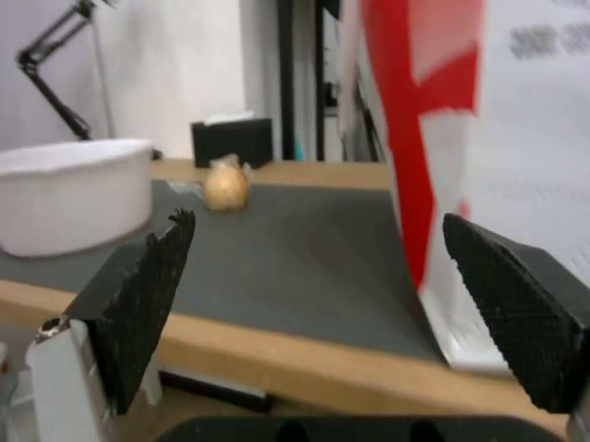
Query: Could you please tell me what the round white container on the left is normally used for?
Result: It is normally used for holding or carrying things such as food, water or small items.
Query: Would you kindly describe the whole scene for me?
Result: The view looks across a dark grey surface with light wood edges, framed by two black gripper fingers. A white tub sits on the left, a small yellowish-brown item in clear plastic and a black box are further back, and a large red and white package stands on the right. Behind them are pale walls and a black jointed arm.
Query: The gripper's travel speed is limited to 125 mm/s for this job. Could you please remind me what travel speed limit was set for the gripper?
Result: 125 mm/s
Query: Can you tell me whether point [262, 249] or point [68, 80] is closer to the camera?
Result: point [262, 249]
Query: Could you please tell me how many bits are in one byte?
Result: Eight bits
Query: Please tell me the depth of point [141, 294] as seen from the camera. A rough figure will do.
Result: 8 centimeters
Query: Estimate depth: the knotted bag near [226, 186]. A rough figure will do.
Result: 51 centimeters
